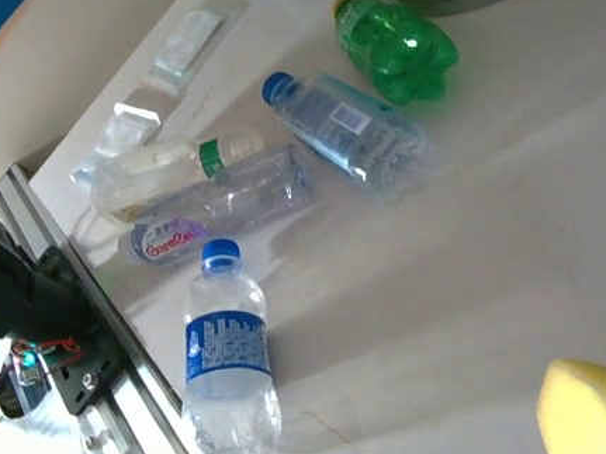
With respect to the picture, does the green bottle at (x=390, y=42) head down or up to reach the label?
Down

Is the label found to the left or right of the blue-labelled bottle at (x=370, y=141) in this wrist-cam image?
Left

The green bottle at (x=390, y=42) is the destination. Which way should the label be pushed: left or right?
Right

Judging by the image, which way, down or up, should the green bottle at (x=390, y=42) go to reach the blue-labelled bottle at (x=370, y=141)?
Down

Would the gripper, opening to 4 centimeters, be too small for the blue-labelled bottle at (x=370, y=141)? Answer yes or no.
Yes

